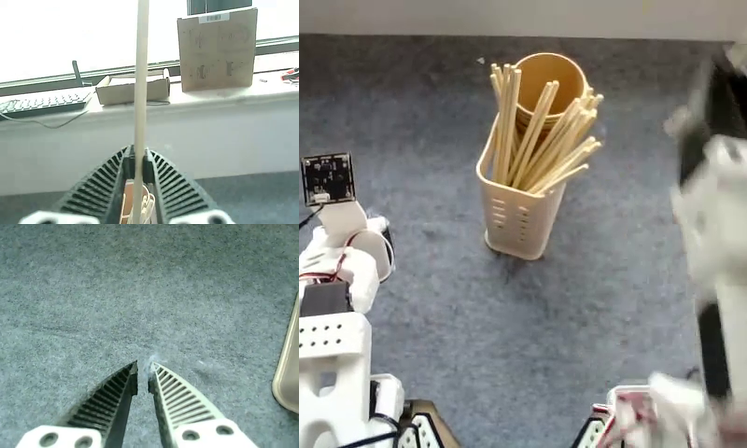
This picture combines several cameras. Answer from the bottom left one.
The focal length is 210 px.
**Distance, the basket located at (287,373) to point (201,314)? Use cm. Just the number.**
9.5

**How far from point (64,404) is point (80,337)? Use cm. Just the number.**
6.5

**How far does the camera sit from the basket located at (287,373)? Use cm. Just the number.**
18.8

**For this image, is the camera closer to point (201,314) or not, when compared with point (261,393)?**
No

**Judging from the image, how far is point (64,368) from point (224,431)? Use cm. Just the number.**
16.7

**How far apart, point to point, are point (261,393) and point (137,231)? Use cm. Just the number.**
23.4

